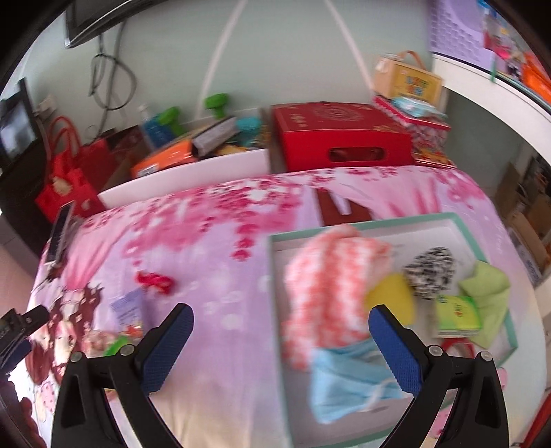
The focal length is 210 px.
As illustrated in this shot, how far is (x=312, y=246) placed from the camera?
17.2cm

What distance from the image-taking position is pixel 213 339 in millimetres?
199

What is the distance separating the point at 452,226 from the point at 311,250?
0.258 meters

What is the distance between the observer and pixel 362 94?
0.522m

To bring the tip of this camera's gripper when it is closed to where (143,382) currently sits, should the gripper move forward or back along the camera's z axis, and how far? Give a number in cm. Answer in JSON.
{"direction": "back", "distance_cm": 7.6}

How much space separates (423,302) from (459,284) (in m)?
0.066

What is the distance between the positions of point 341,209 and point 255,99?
469mm

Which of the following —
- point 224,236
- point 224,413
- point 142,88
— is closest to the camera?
point 224,413

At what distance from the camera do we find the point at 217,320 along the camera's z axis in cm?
21.2

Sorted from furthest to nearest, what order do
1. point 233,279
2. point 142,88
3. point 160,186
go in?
point 142,88 → point 160,186 → point 233,279

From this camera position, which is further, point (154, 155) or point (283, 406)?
point (154, 155)

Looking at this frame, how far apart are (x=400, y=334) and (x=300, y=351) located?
0.118 meters

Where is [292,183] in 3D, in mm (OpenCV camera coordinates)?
(22, -98, 341)

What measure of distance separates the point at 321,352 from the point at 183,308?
8.9 cm

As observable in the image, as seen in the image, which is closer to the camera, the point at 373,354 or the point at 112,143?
the point at 373,354

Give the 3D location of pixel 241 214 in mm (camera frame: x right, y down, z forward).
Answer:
(-55, -43, 307)

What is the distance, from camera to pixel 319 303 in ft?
0.500

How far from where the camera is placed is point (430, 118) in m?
0.417

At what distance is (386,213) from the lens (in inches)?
11.20

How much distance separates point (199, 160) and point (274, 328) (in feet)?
1.063

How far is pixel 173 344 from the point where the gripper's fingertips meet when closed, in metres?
0.070

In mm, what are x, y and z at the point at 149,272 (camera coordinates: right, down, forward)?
(-180, 41, 254)

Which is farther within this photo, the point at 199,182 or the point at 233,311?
the point at 199,182

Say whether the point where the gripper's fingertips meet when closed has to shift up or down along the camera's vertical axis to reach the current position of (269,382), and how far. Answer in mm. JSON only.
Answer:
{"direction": "down", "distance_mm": 94}

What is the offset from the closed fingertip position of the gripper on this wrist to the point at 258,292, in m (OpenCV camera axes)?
(-0.024, 0.018, 0.102)

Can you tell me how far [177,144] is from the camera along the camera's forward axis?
34.7cm

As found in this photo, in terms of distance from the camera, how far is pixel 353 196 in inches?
12.22
